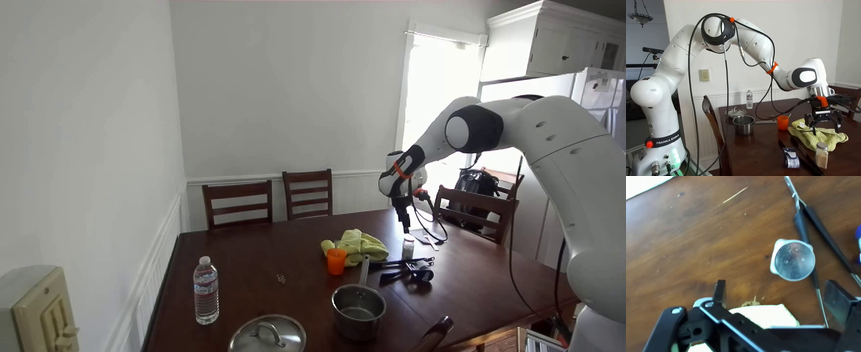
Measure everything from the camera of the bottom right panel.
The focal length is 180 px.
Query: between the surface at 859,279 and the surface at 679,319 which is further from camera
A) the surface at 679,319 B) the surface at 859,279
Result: B
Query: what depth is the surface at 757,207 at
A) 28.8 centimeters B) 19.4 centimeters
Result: A
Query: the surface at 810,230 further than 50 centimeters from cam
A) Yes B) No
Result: B
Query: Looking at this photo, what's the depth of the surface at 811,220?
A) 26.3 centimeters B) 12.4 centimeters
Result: A
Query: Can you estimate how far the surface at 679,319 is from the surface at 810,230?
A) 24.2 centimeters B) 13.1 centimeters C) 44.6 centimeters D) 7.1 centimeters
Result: A
